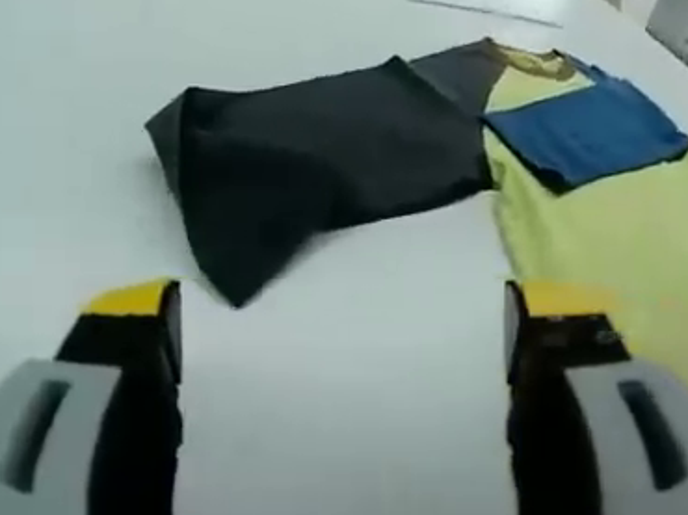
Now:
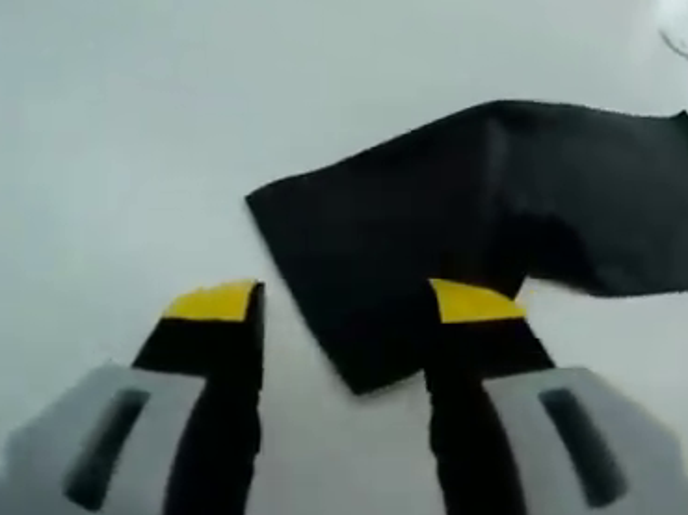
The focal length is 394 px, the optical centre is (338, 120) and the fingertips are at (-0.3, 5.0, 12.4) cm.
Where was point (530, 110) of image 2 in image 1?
[219, 100]
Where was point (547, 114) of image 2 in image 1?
[234, 99]
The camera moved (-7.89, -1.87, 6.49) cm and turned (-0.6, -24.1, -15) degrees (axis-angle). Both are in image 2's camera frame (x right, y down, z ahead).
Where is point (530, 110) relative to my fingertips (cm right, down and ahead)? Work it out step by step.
Same point in image 1: (219, 100)
Lens distortion: too large to triangulate
Depth ≈ 19.3 cm
Right of the camera ≈ 10.3 cm
Down from the camera ≈ -0.6 cm
From the fingertips = (right, down, depth) - fingertips = (10.3, -0.6, 19.3) - (-0.3, 5.0, 12.4) = (10.6, -5.6, 6.9) cm
Between the fingers? no
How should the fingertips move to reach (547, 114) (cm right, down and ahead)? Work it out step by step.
Same point in image 1: (234, 99)
Lens distortion: too large to triangulate
Depth ≈ 19.6 cm
Right of the camera ≈ 11.6 cm
Down from the camera ≈ -0.4 cm
From the fingertips = (right, down, depth) - fingertips = (11.6, -0.4, 19.6) - (-0.3, 5.0, 12.4) = (11.9, -5.4, 7.2) cm
Between the fingers? no
